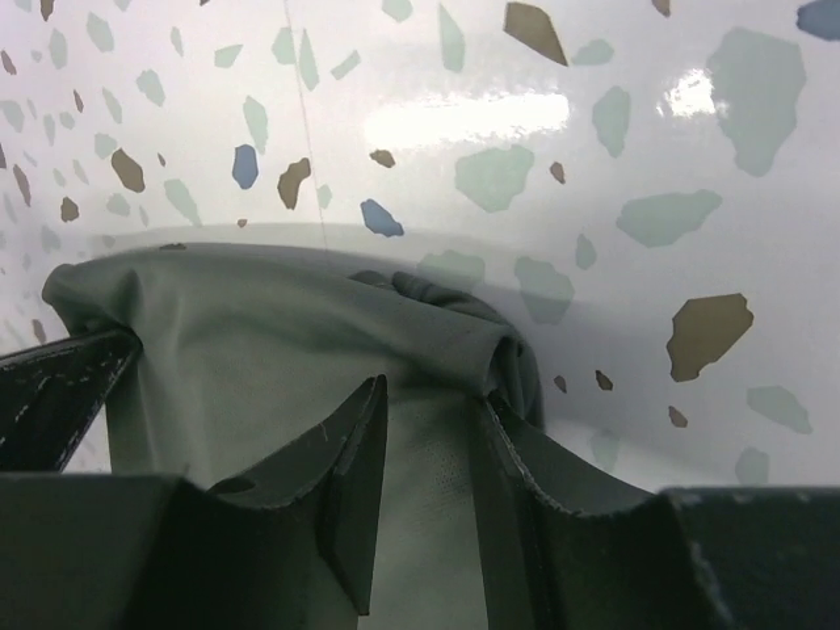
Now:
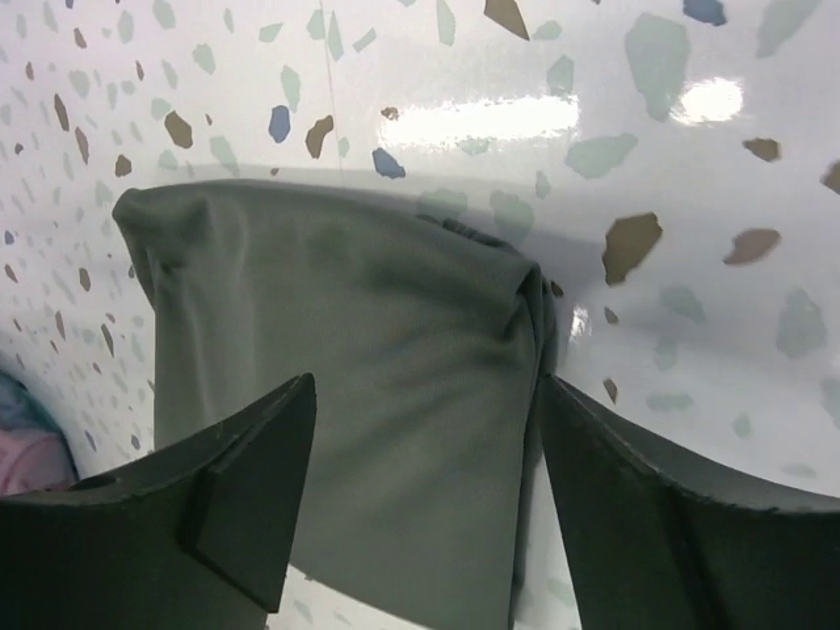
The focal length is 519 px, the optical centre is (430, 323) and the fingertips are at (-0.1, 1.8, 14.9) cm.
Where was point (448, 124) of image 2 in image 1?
[457, 170]
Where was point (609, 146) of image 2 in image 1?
[680, 206]
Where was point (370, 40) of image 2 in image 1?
[353, 64]
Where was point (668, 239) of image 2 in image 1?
[761, 328]
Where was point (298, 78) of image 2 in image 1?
[264, 111]
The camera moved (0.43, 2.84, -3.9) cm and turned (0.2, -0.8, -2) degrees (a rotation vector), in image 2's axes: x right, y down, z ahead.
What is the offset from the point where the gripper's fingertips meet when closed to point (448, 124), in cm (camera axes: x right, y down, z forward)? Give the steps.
Same point in image 1: (457, 170)
Lens distortion: small
Without the rotation = (457, 170) rotated by (-0.2, 0.8, 2) degrees = (470, 173)
Disparity in y = 173 - 124 = 49 px
Pixels from centre = 173 - 323 = -150 px
Depth = (focal length · move down - pixels from centre · move ahead) / disparity = (519 · 2.84 - (-150) · (-3.9)) / 49 = (1473.96 - 585) / 49 = 888.96 / 49 = 18.1 cm
Right of the camera = (x - centre x) · depth / focal length = (448 - 430) · 18.1 / 519 = 0.6 cm
Down from the camera = (y - centre y) · depth / focal length = (124 - 323) · 18.1 / 519 = -6.9 cm
From the fingertips = (right, down, depth) - fingertips = (0.6, -6.9, 18.1) - (-0.1, 1.8, 14.9) = (0.7, -8.7, 3.2) cm
Would the fingertips close on that exact spot? no
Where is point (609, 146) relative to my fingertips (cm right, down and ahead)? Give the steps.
Same point in image 1: (680, 206)
Lens distortion: small
Without the rotation = (680, 206) rotated by (-0.2, 0.8, 2) degrees = (693, 216)
Disparity in x = 693 - 609 = 84 px
Pixels from centre = 693 - 430 = 263 px
Depth = (focal length · move right - pixels from centre · move ahead) / disparity = (519 · 0.43 - 263 · (-3.9)) / 84 = (223.17 - (-1025.7)) / 84 = 1248.87 / 84 = 14.9 cm
Right of the camera = (x - centre x) · depth / focal length = (609 - 430) · 14.9 / 519 = 5.1 cm
Down from the camera = (y - centre y) · depth / focal length = (146 - 323) · 14.9 / 519 = -5.1 cm
From the fingertips = (right, down, depth) - fingertips = (5.1, -5.1, 14.9) - (-0.1, 1.8, 14.9) = (5.2, -6.9, 0.0) cm
Would the fingertips close on that exact spot? no
